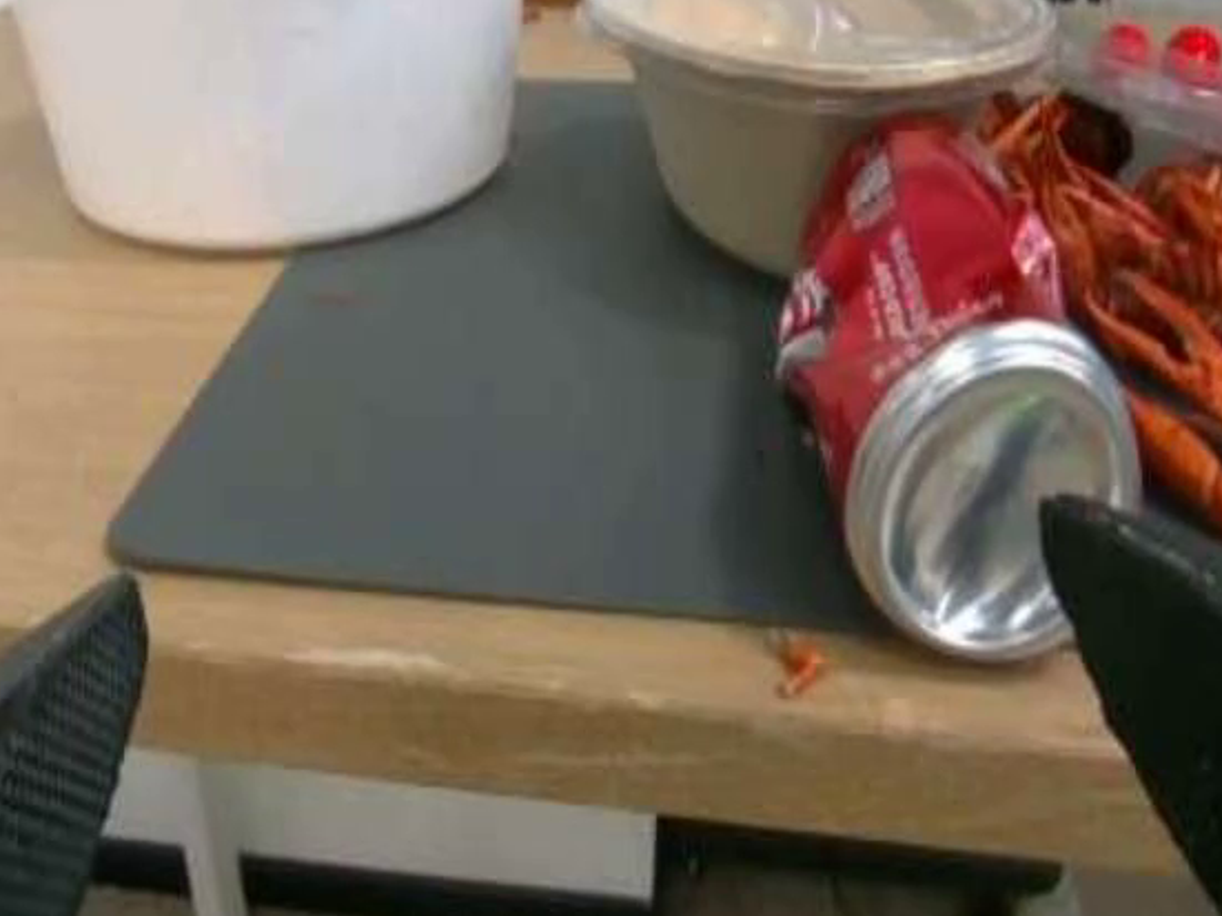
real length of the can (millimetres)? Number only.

126

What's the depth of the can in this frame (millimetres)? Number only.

197

